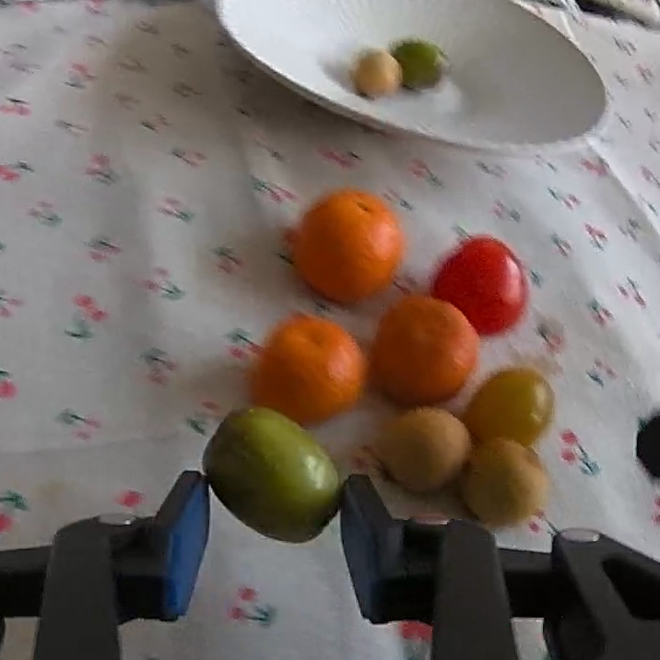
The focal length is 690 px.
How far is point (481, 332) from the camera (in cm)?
25.3
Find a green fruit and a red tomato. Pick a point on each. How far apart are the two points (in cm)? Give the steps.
Green fruit: at (266, 466), depth ≈ 14.4 cm
Red tomato: at (481, 276), depth ≈ 24.7 cm
Gap in the image plane ≈ 9.2 cm
Depth gap = 24.7 - 14.4 = 10.3 cm
Distance = √(gap in the image plane² + depth gap²) = √(9.2² + 10.3²) = 13.8 cm
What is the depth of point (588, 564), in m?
0.084
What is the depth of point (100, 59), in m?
0.344
